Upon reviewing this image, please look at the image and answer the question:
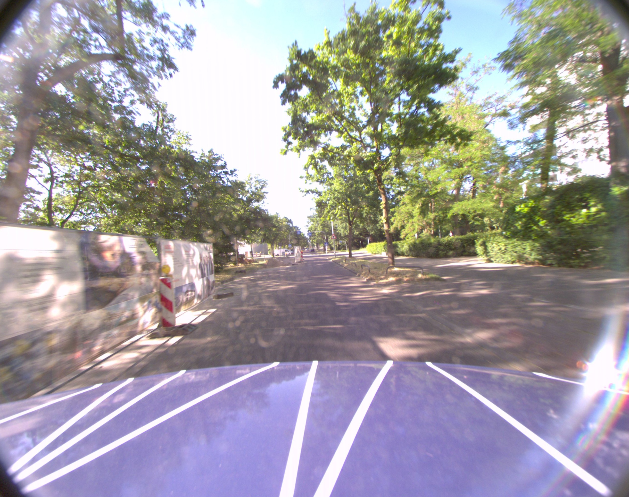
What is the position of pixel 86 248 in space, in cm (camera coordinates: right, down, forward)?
(-310, -4, 299)

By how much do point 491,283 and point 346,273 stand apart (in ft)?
25.9

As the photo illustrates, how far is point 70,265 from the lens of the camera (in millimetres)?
2744

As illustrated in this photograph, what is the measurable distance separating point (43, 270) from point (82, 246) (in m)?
0.55

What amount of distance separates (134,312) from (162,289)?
75 cm

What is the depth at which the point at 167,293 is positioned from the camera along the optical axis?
14.9ft

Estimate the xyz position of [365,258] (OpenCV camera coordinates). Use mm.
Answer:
(5965, 853, 26323)

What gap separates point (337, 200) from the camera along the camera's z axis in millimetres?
17880

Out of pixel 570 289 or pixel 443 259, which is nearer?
pixel 570 289

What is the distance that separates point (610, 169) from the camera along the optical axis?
22.6 ft

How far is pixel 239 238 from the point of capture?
69.4 ft

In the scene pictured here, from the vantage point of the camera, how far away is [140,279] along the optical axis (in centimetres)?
401

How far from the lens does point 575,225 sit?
25.0 feet

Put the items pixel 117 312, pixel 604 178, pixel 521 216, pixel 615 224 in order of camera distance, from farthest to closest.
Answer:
1. pixel 521 216
2. pixel 604 178
3. pixel 615 224
4. pixel 117 312

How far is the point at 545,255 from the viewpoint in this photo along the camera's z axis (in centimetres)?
817

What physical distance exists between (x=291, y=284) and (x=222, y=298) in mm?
3467

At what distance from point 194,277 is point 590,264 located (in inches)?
471

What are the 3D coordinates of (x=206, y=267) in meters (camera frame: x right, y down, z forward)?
(-3.58, 0.53, 7.24)

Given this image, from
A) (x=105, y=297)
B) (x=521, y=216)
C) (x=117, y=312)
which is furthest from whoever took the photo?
(x=521, y=216)

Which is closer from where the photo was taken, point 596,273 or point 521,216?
point 596,273

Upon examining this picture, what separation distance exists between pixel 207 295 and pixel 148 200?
907 centimetres

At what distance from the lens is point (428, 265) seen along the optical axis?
13.7 m
